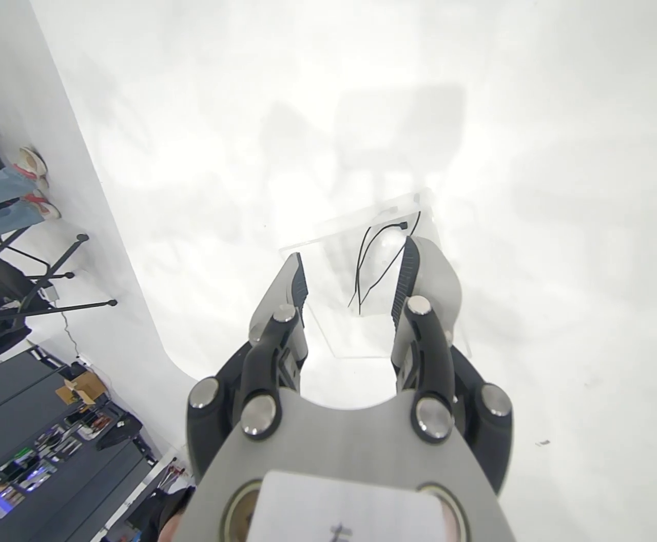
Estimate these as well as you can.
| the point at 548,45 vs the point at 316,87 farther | the point at 316,87 |
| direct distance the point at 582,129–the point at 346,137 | 12 cm |
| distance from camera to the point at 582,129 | 11 cm |
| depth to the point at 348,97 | 13 cm |
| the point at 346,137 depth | 14 cm |
